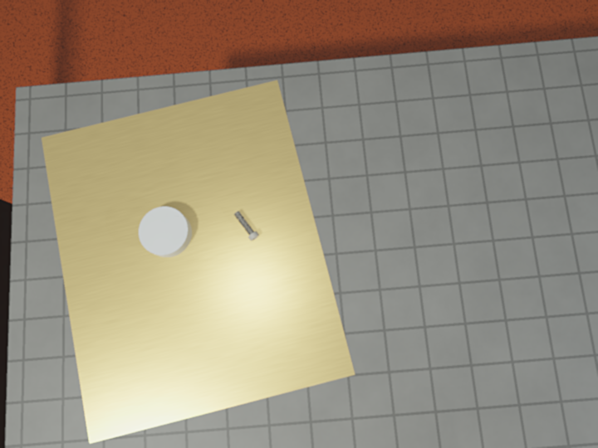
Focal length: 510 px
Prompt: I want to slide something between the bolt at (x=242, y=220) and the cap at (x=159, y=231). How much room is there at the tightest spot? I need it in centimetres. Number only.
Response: 5.2

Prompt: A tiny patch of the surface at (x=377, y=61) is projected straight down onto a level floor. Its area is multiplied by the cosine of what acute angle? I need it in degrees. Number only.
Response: 0

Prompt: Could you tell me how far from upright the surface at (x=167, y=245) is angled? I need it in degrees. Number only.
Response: 90

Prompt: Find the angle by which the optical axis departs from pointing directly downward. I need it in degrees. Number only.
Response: 11

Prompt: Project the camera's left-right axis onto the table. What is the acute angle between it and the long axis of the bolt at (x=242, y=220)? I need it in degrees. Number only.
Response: 53

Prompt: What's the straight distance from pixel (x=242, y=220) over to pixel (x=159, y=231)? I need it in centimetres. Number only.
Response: 9.3

